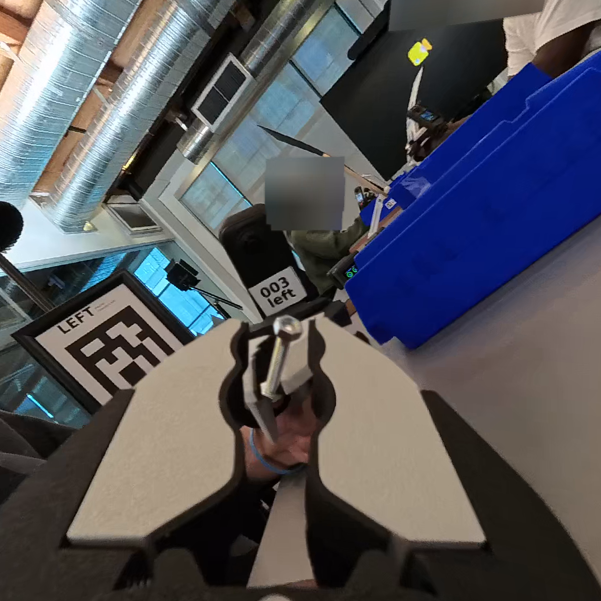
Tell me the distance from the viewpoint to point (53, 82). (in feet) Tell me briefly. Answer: Measured from the camera, point (53, 82) is 8.7 ft away.
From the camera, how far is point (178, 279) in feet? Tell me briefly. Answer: Measured from the camera, point (178, 279) is 12.9 ft away.
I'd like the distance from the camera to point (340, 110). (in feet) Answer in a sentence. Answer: Relative to the camera, point (340, 110) sits at a depth of 12.5 ft.
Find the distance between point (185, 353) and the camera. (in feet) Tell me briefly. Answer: Point (185, 353) is at a depth of 0.3 ft.
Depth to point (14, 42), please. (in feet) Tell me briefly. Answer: The camera's distance to point (14, 42) comes out to 8.7 ft.
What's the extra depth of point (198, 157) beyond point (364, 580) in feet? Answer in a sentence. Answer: The depth offset of point (198, 157) relative to point (364, 580) is 15.4 ft.
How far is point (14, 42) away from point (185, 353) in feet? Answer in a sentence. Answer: The direct distance between point (14, 42) and point (185, 353) works out to 11.6 ft.
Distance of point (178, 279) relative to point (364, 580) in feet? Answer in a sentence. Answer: Measured in 3D, the distance from point (364, 580) to point (178, 279) is 13.4 ft.
